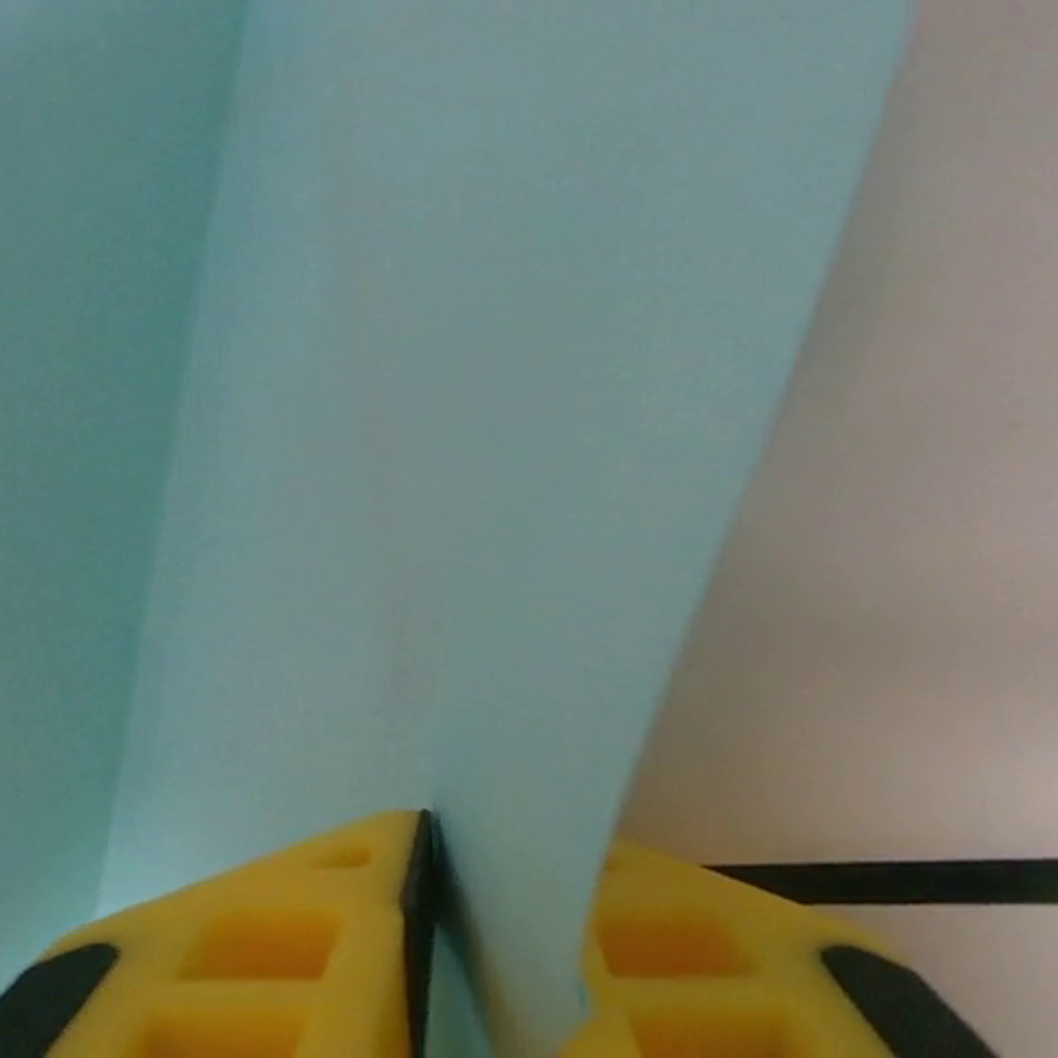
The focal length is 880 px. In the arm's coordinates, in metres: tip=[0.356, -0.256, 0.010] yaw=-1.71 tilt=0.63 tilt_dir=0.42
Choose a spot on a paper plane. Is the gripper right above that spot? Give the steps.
Paper plane: pixel (483, 439)
Spot straight below the gripper: (469, 851)
Error right in the image ≈ 0.000 m
Error up in the image ≈ 0.044 m
Image right, in the arm's axes = (cos(yaw), sin(yaw)) = (cos(-1.71), sin(-1.71)) = (-0.139, -0.990)
Image up, in the arm's axes = (-sin(yaw), cos(yaw)) = (0.990, -0.139)
Move = error right × image right + error up × image up = 0.000 × (-0.139, -0.990) + 0.044 × (0.990, -0.139) = (0.044, -0.006) m
New position = tip + move = (0.356, -0.256) + (0.044, -0.006) = (0.400, -0.262) m
Length of the move = √(0.044² + (-0.006)²) = 0.044 m
Lined up (within 0.02 m)? 0.044 ≥ 0.02, so no
